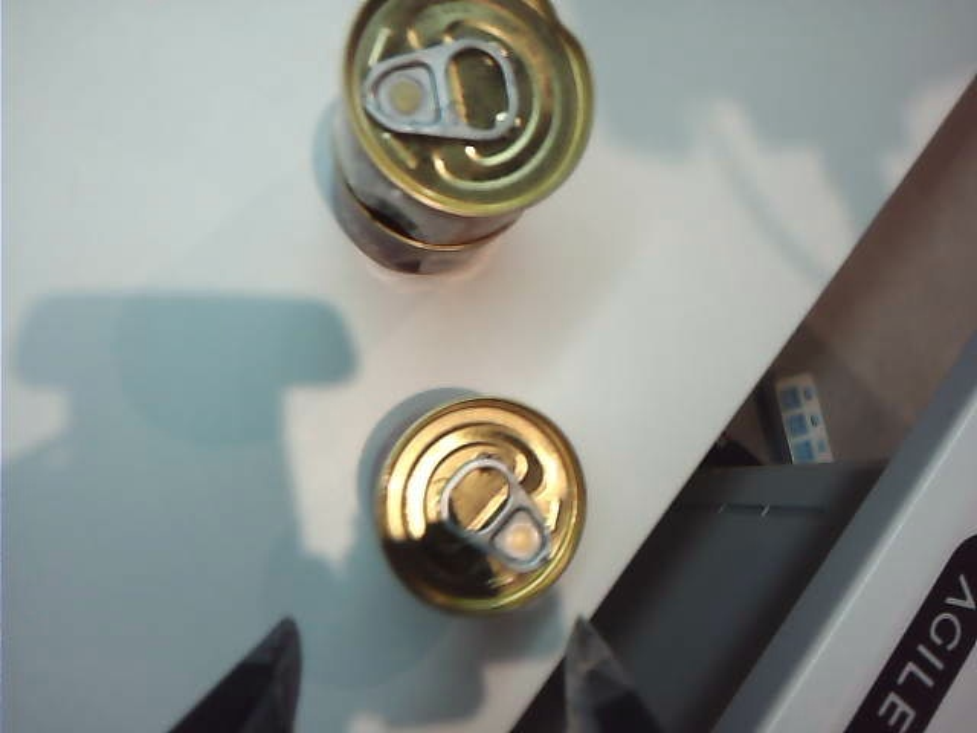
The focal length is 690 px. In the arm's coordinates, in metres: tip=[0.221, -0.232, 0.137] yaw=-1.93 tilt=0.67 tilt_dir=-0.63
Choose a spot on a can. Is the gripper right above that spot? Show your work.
Can: pixel (480, 484)
Going straight down, the gripper lands at: (398, 565)
Error right in the image ≈ 0.020 m
Error up in the image ≈ 0.019 m
Image right, in the arm's axes = (cos(yaw), sin(yaw)) = (cos(-1.93), sin(-1.93)) = (-0.352, -0.936)
Image up, in the arm's axes = (-sin(yaw), cos(yaw)) = (0.936, -0.352)
Move = error right × image right + error up × image up = 0.020 × (-0.352, -0.936) + 0.019 × (0.936, -0.352) = (0.011, -0.025) m
Target = tip + move = (0.221, -0.232) + (0.011, -0.025) = (0.232, -0.257) m
Length of the move = √(0.011² + (-0.025)²) = 0.027 m
Lined up (within 0.02 m)? 0.027 ≥ 0.02, so no
